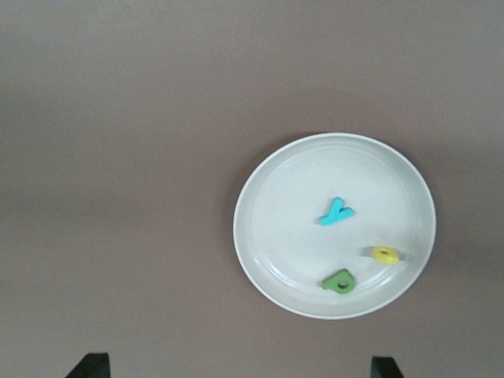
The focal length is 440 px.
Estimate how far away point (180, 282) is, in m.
0.49
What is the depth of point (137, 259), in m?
0.49
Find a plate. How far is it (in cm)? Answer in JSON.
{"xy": [287, 251], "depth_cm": 46.6}
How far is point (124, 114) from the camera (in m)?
0.43
